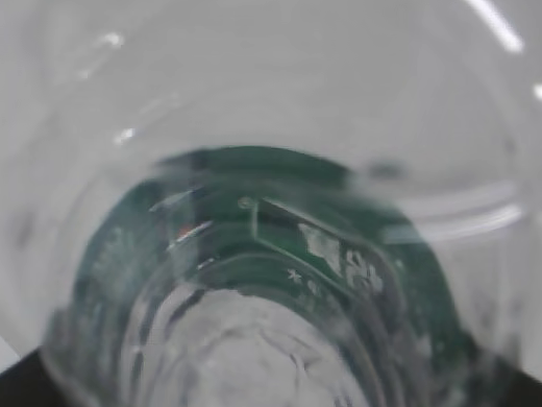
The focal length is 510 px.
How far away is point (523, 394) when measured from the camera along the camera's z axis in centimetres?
7.2

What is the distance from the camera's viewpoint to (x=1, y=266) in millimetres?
441

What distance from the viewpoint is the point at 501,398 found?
0.243ft

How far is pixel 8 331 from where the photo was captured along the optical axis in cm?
44.7
